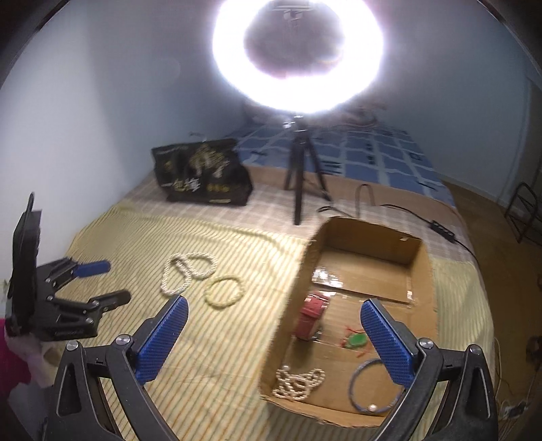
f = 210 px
Guess how far pixel column 375, row 197 is from the lens.
Answer: 45.9 cm
Ranking pixel column 317, row 144 and pixel column 328, row 203 by distance from the camera, which comes out farther?
Answer: Pixel column 317, row 144
How long would a straight line from pixel column 410, row 94 to pixel column 309, row 346 be?
Answer: 166.2 cm
I need to know which of pixel column 410, row 94 and pixel column 178, row 141 is farther from the camera.
Answer: Pixel column 410, row 94
Estimate how far from the lens pixel column 309, row 346 is.
Answer: 22.4 cm
Depth reading at pixel column 175, row 347?
Answer: 22.9 cm
